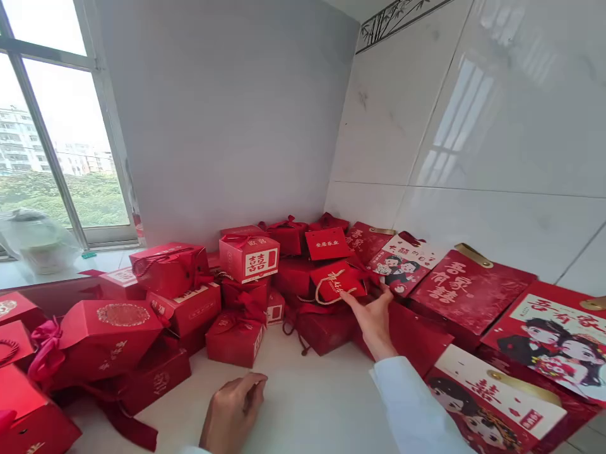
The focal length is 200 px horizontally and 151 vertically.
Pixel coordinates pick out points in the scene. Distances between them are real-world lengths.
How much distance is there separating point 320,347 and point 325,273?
0.647ft

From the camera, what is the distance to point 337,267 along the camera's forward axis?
0.434 m

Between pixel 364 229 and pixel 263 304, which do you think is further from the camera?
pixel 364 229

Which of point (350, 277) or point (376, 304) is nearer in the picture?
point (376, 304)

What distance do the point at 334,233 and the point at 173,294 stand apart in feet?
1.210

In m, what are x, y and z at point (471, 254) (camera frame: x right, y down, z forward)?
(0.299, 0.066, 0.401)

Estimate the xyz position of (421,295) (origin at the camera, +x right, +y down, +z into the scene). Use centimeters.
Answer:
(22.9, 18.0, 42.4)

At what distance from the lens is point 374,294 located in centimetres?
44.8

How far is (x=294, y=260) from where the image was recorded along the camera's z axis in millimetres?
529

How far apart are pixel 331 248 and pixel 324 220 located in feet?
0.679

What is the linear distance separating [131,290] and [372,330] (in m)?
0.425

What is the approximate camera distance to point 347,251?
481 mm

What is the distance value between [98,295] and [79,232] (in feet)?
0.783

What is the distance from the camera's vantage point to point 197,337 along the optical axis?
1.203 feet

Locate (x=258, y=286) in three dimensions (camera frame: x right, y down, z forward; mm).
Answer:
(-88, 156, 382)

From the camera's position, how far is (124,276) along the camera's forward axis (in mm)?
351

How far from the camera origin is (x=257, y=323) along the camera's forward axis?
37.7 centimetres

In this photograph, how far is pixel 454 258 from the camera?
42.1 cm

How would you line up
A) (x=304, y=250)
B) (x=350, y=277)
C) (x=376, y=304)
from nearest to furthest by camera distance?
(x=376, y=304)
(x=350, y=277)
(x=304, y=250)

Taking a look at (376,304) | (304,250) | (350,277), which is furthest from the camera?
(304,250)

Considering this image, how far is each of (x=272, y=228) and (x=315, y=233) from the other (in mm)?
116

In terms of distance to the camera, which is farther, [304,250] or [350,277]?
[304,250]

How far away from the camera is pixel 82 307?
24.1 centimetres
